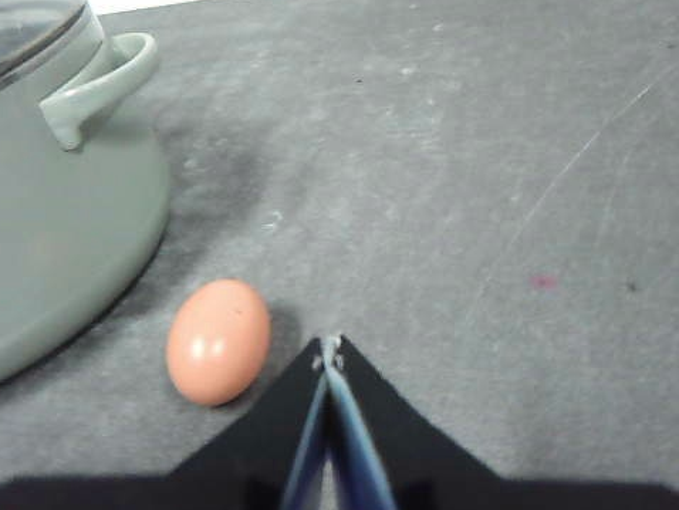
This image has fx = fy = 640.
- Would the pot @ (20, 189) get closer to the centre if the camera's view shifted left?
- yes
- Would the pot @ (20, 189) be on the right or left hand side of a person looking over the camera's shoulder?
- left
- Would pushing the egg @ (219, 338) toward the gripper mean moving it rightward in the camera's view?
- yes
